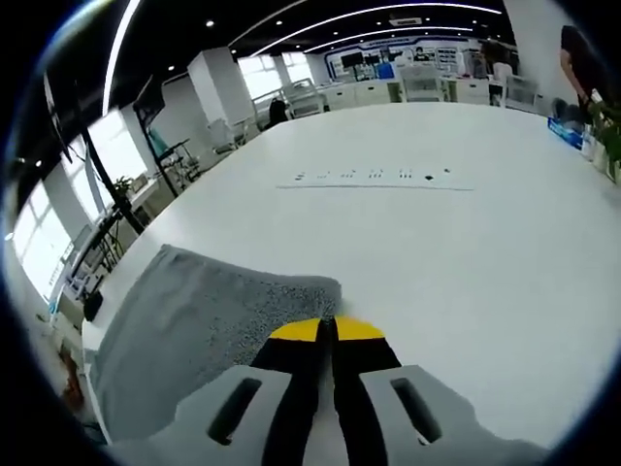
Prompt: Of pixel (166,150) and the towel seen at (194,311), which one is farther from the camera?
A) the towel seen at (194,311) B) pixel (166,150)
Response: B)

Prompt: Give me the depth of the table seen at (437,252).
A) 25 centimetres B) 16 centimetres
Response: B)

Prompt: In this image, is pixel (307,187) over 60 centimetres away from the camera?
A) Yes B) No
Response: B)

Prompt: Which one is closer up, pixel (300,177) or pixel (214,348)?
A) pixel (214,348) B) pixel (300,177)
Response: A)

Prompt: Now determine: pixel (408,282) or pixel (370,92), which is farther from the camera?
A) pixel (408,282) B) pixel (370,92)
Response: B)

